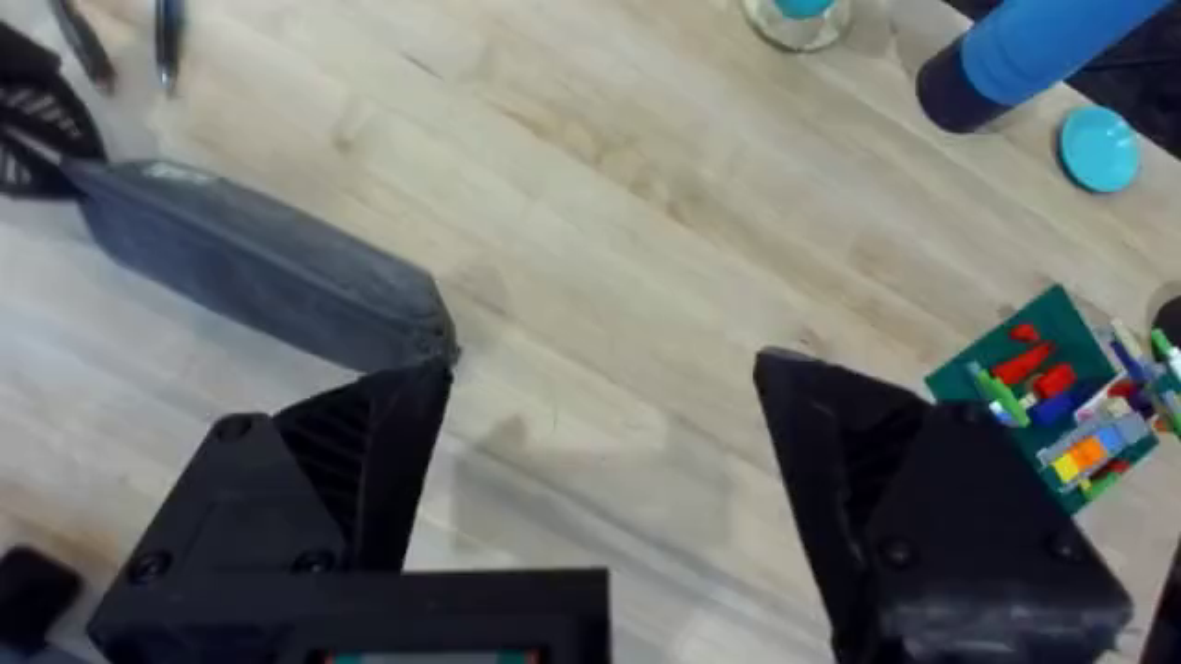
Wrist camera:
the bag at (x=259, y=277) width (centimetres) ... 8.1
